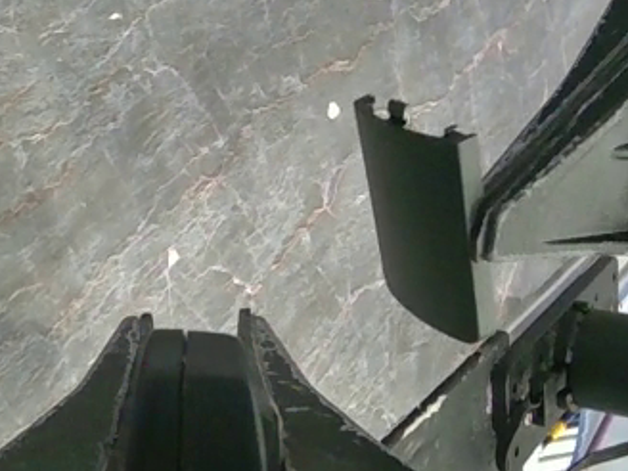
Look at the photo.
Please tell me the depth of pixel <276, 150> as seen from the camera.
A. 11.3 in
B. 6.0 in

A

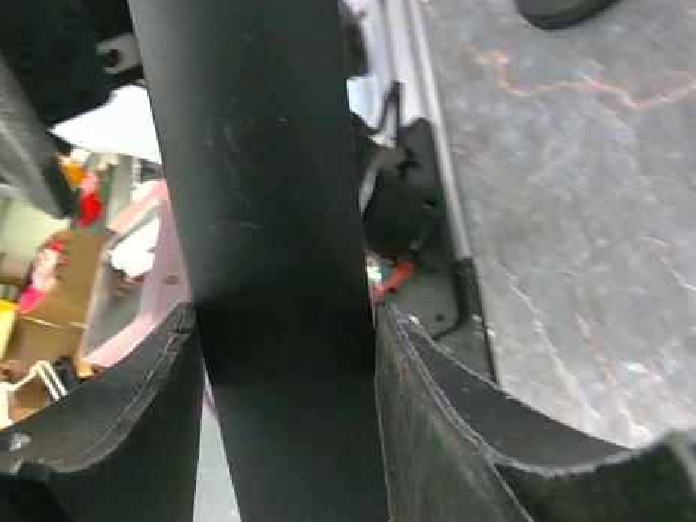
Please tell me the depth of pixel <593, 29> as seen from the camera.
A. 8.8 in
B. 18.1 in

B

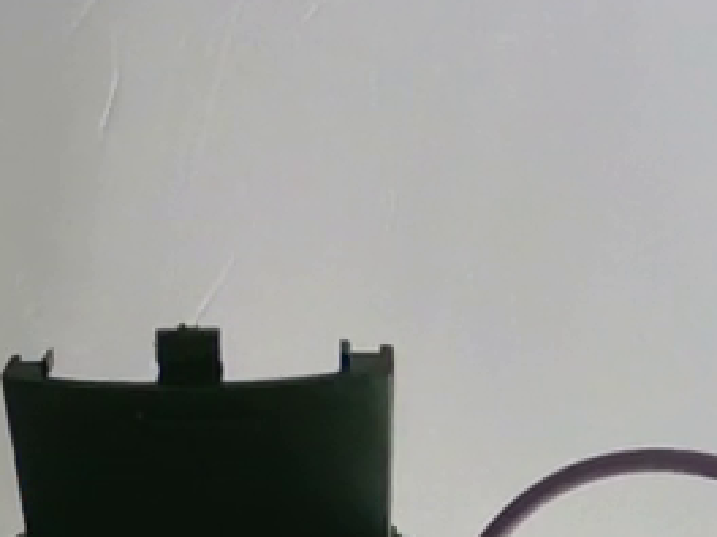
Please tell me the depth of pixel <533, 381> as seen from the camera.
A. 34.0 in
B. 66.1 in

A

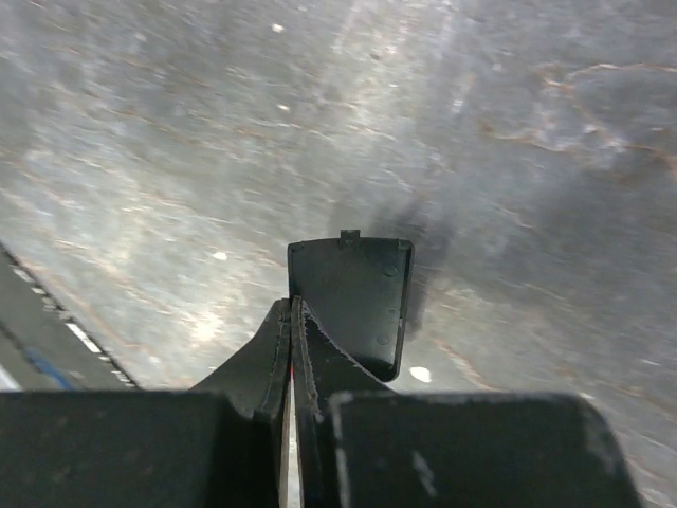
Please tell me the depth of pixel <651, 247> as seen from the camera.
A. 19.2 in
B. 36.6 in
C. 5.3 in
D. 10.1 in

C

